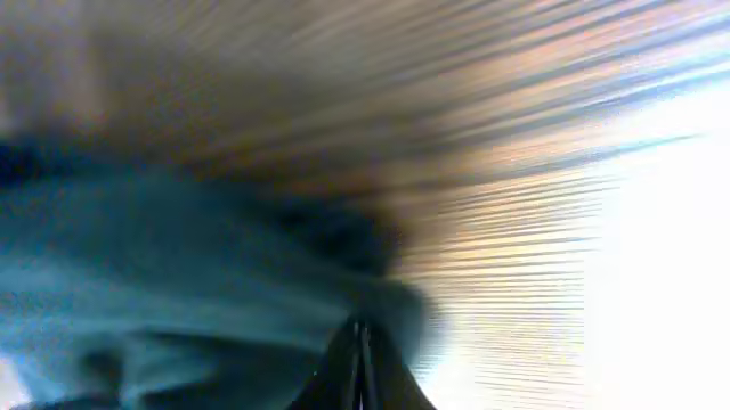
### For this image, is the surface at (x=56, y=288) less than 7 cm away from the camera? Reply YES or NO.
NO

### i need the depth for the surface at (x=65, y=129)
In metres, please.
Maybe 0.163 m.

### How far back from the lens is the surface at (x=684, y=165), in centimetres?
The surface at (x=684, y=165) sits about 7.5 cm away.

